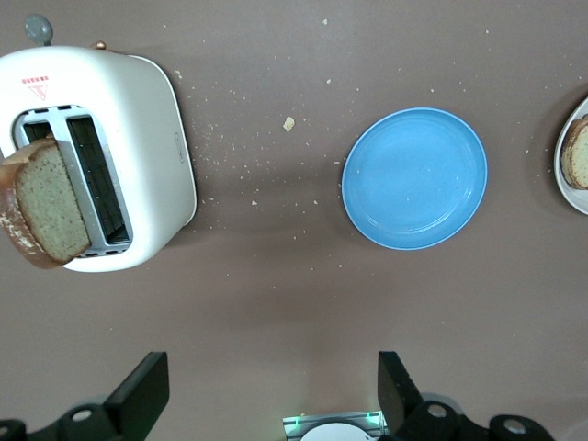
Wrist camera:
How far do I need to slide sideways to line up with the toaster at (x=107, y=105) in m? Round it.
left 0.16 m
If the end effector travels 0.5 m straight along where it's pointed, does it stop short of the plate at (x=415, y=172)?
no
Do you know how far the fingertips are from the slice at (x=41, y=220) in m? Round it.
0.26 m
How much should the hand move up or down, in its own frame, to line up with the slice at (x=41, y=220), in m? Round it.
up 0.05 m
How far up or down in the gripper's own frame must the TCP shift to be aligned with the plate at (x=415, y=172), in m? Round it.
up 0.11 m
